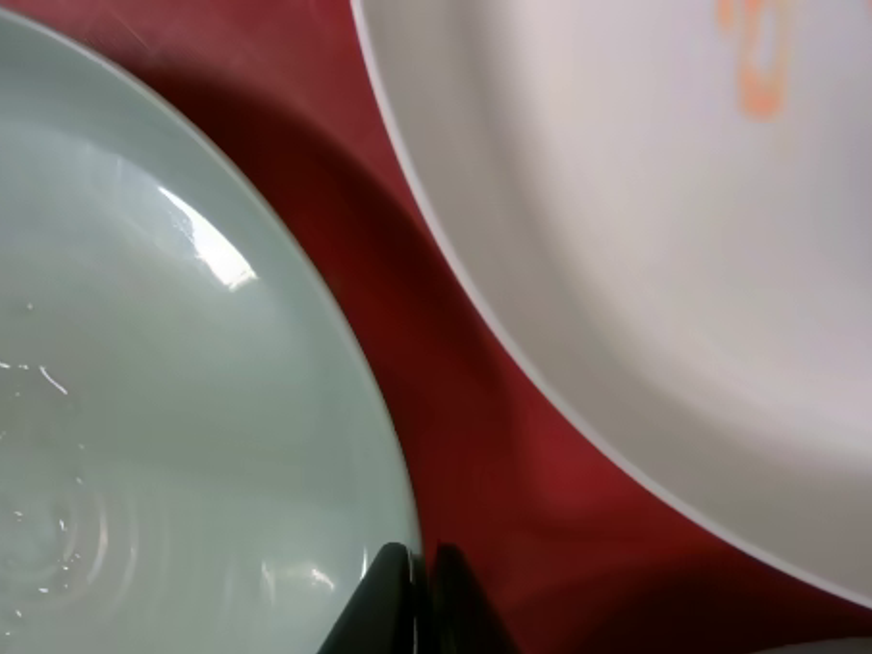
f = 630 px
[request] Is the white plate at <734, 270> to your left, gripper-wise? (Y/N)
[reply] N
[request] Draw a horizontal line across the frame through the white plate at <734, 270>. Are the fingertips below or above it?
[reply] below
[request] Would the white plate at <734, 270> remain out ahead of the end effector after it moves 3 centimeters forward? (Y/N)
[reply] N
